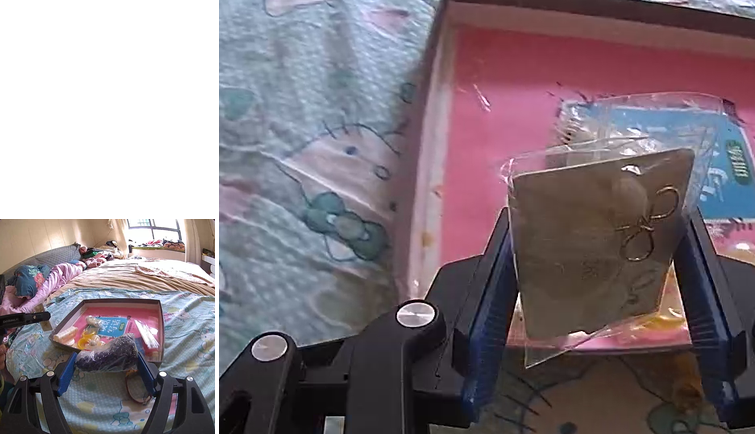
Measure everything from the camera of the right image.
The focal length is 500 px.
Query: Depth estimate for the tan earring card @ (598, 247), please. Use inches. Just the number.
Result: 4.1
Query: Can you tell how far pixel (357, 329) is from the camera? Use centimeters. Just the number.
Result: 22.1
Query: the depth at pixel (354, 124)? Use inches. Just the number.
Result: 10.6
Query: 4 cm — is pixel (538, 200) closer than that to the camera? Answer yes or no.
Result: No.
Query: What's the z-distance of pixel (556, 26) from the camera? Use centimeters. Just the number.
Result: 31.7
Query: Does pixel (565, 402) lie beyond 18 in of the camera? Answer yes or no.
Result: No.
